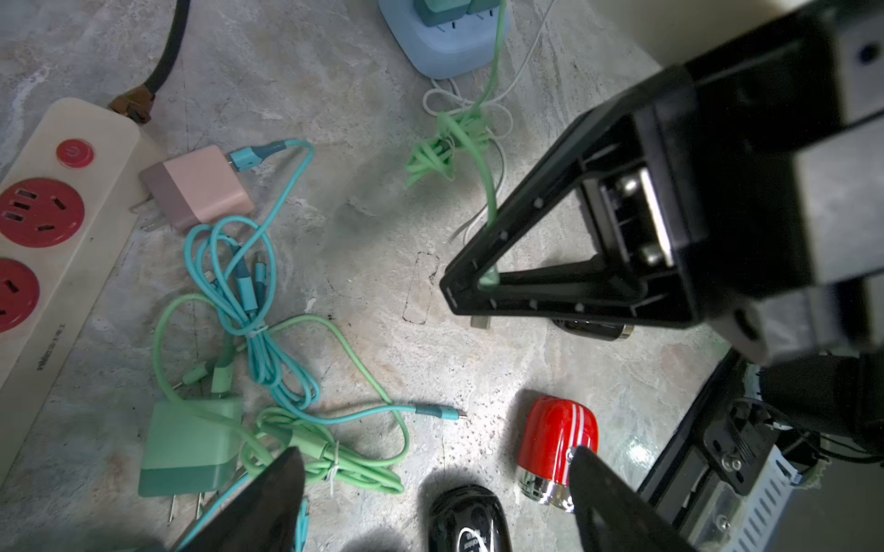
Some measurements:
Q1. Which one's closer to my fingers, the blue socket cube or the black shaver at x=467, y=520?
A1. black shaver

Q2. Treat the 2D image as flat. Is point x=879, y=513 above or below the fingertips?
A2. below

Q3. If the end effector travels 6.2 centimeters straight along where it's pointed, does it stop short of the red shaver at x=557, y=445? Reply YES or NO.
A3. YES

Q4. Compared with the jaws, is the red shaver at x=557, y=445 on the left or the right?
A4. right

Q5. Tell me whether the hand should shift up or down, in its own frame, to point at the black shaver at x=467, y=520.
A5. down

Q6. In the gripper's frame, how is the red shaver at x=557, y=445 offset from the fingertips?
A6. right by 8.8 centimeters, down by 11.2 centimeters, forward by 8.8 centimeters

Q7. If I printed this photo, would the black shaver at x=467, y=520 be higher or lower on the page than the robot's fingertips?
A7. lower

